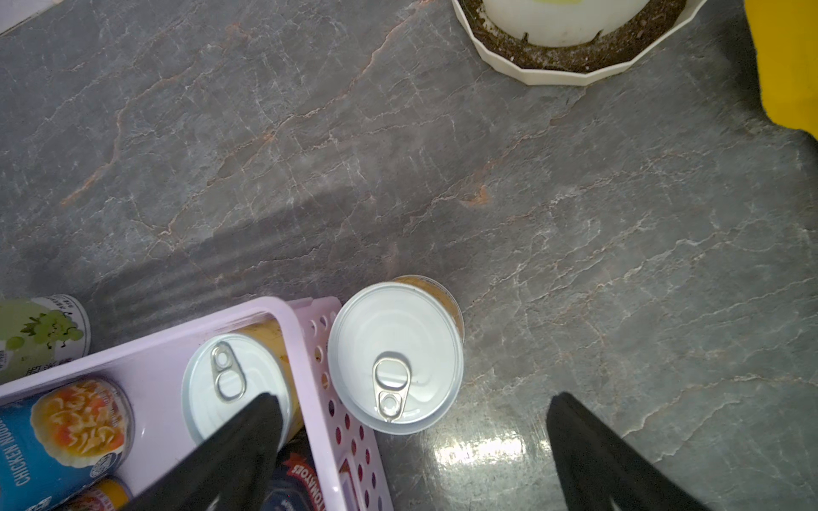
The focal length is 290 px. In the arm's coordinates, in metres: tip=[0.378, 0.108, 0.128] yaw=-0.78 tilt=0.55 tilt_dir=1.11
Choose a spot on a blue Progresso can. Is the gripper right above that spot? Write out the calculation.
Blue Progresso can: at (92, 435)
Going straight down, the gripper lands at: (431, 359)
Error right in the picture ≈ -0.276 m
Error up in the picture ≈ -0.081 m
Picture right, in the arm's axes = (cos(yaw), sin(yaw)) = (cos(-0.78), sin(-0.78)) = (0.711, -0.703)
Picture up, in the arm's axes = (-sin(yaw), cos(yaw)) = (0.703, 0.711)
Move = error right × picture right + error up × picture up = -0.276 × (0.711, -0.703) + (-0.081) × (0.703, 0.711) = (-0.253, 0.136) m
Target = tip + move = (0.378, 0.108) + (-0.253, 0.136) = (0.125, 0.244) m
Length of the move = √((-0.253)² + 0.136²) = 0.287 m
Lined up (within 0.02 m)? 0.287 ≥ 0.02, so no
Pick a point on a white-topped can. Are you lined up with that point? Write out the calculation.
White-topped can: at (396, 336)
Going straight down, the gripper lands at: (431, 359)
Error right in the picture ≈ -0.020 m
Error up in the picture ≈ 0.010 m
Picture right, in the arm's axes = (cos(yaw), sin(yaw)) = (cos(-0.78), sin(-0.78)) = (0.711, -0.703)
Picture up, in the arm's axes = (-sin(yaw), cos(yaw)) = (0.703, 0.711)
Move = error right × picture right + error up × picture up = -0.020 × (0.711, -0.703) + 0.010 × (0.703, 0.711) = (-0.007, 0.021) m
Target = tip + move = (0.378, 0.108) + (-0.007, 0.021) = (0.371, 0.129) m
Length of the move = √((-0.007)² + 0.021²) = 0.022 m
Lined up (within 0.02 m)? 0.022 ≥ 0.02, so no
